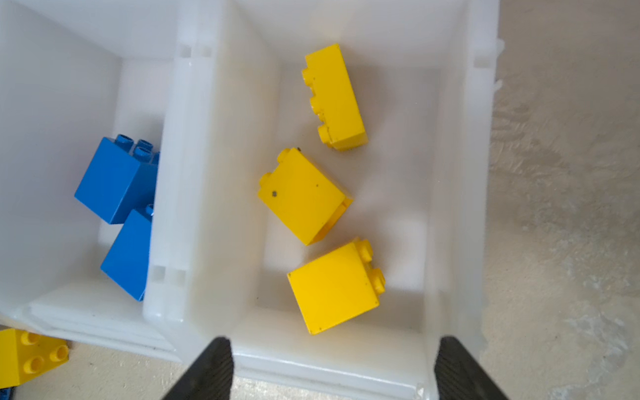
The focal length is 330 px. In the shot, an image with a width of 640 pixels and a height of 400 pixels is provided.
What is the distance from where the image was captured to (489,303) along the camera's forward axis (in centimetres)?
18.8

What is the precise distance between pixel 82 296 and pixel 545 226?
0.885 ft

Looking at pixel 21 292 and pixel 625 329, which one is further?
pixel 21 292

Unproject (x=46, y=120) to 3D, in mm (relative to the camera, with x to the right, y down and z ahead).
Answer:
(-156, -43, 194)

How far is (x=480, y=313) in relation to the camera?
0.117m

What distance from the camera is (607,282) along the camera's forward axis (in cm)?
17.5

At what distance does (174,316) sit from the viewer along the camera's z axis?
142 mm

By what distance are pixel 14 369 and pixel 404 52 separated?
0.292 meters

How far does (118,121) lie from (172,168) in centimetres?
12.9

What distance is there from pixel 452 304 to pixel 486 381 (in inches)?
1.68

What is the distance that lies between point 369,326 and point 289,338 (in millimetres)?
49

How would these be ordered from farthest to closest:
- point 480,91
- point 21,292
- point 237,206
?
1. point 21,292
2. point 237,206
3. point 480,91

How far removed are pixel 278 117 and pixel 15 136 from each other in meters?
0.139

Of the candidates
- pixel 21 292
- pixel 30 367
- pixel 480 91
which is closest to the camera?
pixel 480 91

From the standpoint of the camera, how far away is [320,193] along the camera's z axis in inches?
6.81

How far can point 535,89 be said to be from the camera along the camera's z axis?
181mm

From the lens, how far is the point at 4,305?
19.0 cm

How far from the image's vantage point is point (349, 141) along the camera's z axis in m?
0.180

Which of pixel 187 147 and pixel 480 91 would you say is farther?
pixel 187 147

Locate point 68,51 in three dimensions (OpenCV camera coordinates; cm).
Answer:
(-15.0, -8.4, 19.9)

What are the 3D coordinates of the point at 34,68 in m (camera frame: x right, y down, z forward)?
(-0.156, -0.068, 0.184)

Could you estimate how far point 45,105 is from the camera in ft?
0.630

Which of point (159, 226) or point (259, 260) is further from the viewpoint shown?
point (259, 260)
